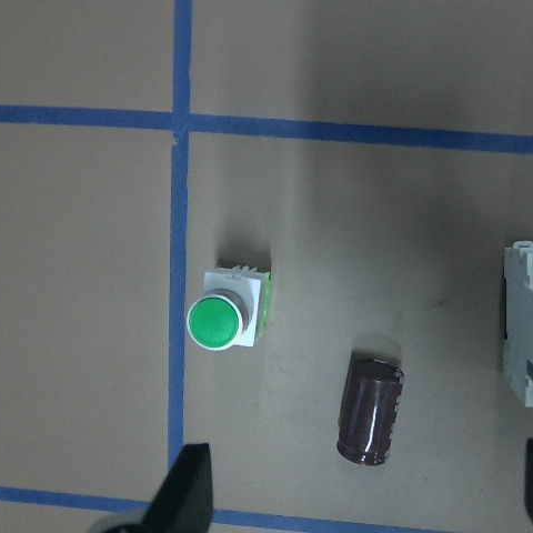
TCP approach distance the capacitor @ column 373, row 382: 11.3 centimetres.
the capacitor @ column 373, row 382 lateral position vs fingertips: Right 1.4 centimetres.
